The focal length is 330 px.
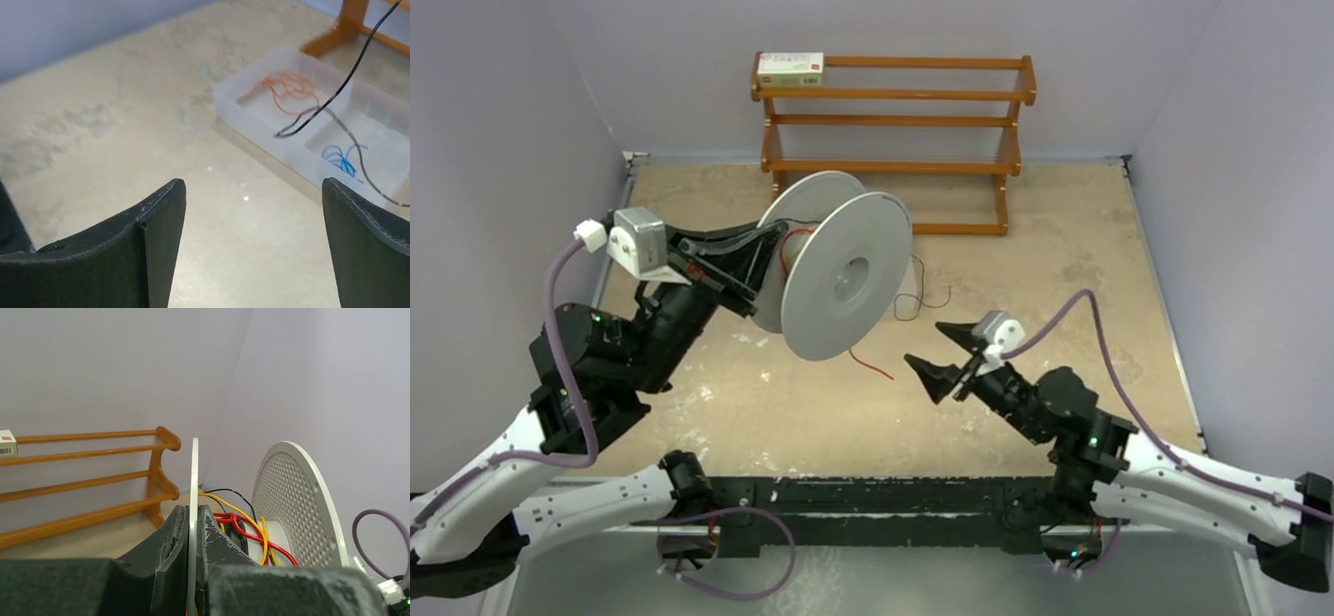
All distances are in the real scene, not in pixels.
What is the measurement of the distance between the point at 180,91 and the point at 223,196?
9.18 inches

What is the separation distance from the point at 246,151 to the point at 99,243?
41.0 centimetres

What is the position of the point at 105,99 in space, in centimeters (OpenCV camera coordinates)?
(-16.8, -9.4, 59.6)

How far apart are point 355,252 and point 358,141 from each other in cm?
41.6

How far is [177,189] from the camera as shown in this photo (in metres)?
0.134

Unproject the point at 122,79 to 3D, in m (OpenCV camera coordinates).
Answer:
(-0.148, -0.136, 0.630)

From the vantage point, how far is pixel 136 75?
635 millimetres

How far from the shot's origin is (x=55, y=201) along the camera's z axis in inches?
18.35

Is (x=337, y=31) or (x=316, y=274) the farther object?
(x=337, y=31)

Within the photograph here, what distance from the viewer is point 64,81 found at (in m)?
0.642

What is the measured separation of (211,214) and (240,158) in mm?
99

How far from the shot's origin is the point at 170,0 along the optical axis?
79.9 centimetres

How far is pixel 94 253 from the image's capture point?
7.3cm

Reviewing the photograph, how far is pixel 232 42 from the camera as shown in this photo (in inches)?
26.65

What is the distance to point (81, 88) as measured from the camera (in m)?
0.622

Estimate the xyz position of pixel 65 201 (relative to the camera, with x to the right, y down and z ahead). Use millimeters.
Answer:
(-179, 61, 464)

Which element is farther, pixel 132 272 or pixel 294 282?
pixel 294 282

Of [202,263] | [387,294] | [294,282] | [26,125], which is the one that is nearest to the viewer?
[387,294]

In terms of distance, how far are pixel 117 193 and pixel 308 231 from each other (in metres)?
0.253

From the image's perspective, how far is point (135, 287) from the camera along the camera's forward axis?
9.1cm

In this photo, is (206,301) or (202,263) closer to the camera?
(206,301)

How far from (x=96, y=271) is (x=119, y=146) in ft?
1.509

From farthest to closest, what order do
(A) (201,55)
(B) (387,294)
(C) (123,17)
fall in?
(C) (123,17) → (A) (201,55) → (B) (387,294)
